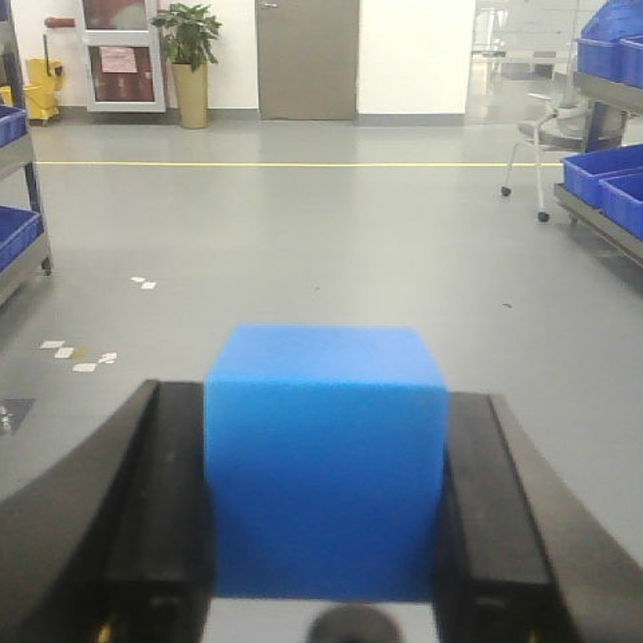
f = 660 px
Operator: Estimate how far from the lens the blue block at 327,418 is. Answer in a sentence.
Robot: It's 10.0 centimeters away.
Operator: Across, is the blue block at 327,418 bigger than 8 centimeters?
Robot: Nope
